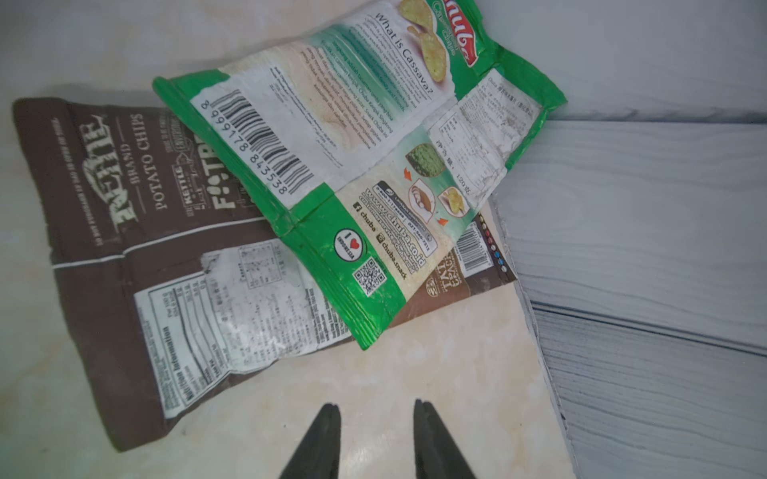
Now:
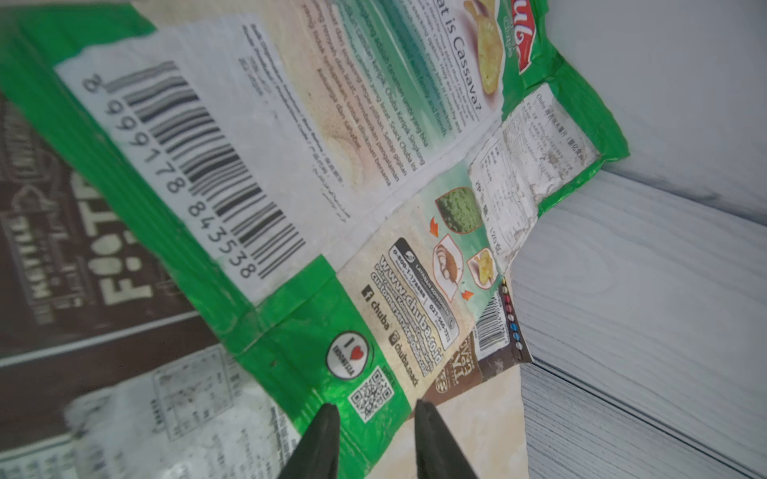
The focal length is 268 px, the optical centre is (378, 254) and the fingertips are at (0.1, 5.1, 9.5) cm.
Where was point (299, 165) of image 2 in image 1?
[307, 137]
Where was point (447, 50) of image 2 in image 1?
[398, 59]
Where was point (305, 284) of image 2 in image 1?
[315, 198]
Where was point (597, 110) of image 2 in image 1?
[534, 76]
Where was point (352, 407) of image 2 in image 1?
[356, 282]
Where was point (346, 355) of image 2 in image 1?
[347, 244]
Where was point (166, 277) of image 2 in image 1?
[241, 197]
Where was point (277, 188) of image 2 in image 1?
[296, 148]
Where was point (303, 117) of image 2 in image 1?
[308, 112]
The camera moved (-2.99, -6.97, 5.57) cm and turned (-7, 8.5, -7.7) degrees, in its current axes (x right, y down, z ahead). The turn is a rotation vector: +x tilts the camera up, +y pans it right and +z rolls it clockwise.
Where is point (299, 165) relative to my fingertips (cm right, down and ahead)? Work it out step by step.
In image 1: (307, 137)
Lens distortion: small, but non-square pixels can throw off triangulation
Depth ≈ 10.2 cm
Right of the camera ≈ -3.0 cm
Down from the camera ≈ -3.2 cm
Offset = (right, down, depth) - fingertips = (-3.0, -3.2, 10.2) - (0.1, 5.1, 9.5) = (-3.1, -8.3, 0.7) cm
Between the fingers? no
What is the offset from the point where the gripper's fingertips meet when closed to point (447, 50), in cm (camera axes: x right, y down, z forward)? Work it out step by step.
In image 1: (398, 59)
Lens distortion: small
Without the rotation = (398, 59) rotated by (7, -8.5, 7.7) degrees = (389, 8)
Shift in x = 389 - 447 = -58 px
Pixels from centre = 389 - 378 = 11 px
Depth = (focal length * move right - pixels from centre * move ahead) / shift = (268 * (-2.99) - 11 * 5.57) / (-58) = (-801.32 - 61.27) / (-58) = -862.59 / (-58) = 14.9 cm
Right of the camera ≈ 3.8 cm
Down from the camera ≈ -10.6 cm
Offset = (right, down, depth) - fingertips = (3.8, -10.6, 14.9) - (0.1, 5.1, 9.5) = (3.7, -15.7, 5.4) cm
Between the fingers? no
